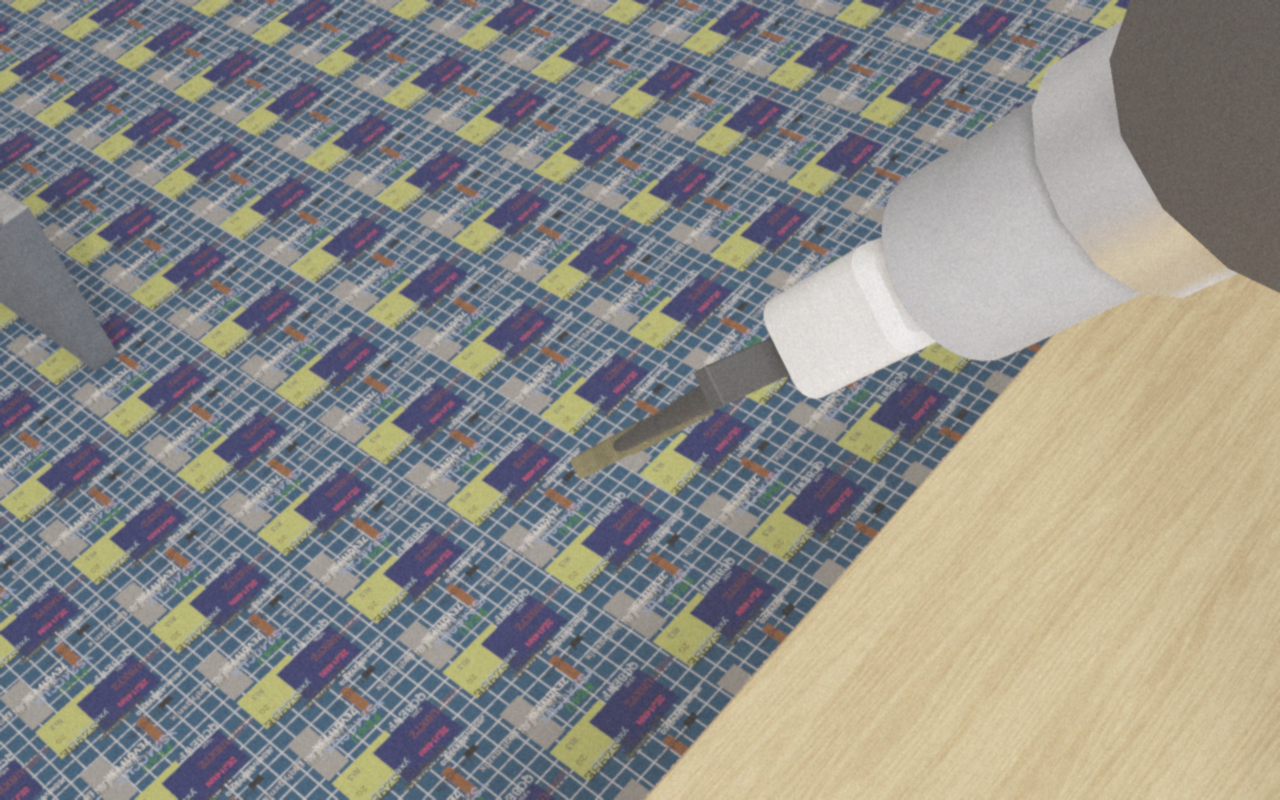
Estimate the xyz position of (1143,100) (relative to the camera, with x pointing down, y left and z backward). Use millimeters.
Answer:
(-57, -95, -302)

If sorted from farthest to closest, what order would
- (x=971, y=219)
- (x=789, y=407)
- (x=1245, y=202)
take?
(x=789, y=407), (x=971, y=219), (x=1245, y=202)

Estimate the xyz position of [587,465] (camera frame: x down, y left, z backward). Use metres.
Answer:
(0.021, 0.017, -0.515)

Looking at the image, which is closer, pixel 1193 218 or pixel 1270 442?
pixel 1193 218

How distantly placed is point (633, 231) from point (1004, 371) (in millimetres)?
525

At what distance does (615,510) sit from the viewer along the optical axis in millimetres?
1763

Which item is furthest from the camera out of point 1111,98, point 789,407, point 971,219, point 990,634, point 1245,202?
point 789,407

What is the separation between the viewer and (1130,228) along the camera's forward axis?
12.80 inches

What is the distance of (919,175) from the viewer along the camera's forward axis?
0.382 meters

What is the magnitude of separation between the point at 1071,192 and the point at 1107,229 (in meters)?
0.011

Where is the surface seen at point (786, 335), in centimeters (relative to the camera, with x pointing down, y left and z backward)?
(-1.6, -3.7, -40.8)

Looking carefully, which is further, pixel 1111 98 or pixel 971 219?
pixel 971 219

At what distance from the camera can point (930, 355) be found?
6.020 feet

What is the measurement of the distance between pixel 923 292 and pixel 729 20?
6.622 ft

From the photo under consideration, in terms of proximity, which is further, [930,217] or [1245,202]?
[930,217]

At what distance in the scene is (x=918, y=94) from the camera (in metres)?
2.142

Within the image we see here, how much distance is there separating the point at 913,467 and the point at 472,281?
640mm

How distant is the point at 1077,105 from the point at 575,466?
23.6cm

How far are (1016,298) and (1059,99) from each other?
0.048m

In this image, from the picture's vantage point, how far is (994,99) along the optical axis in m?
2.109

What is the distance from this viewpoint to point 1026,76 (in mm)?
2129

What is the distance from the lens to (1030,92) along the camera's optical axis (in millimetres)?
2106

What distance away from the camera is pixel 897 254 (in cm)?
37.7
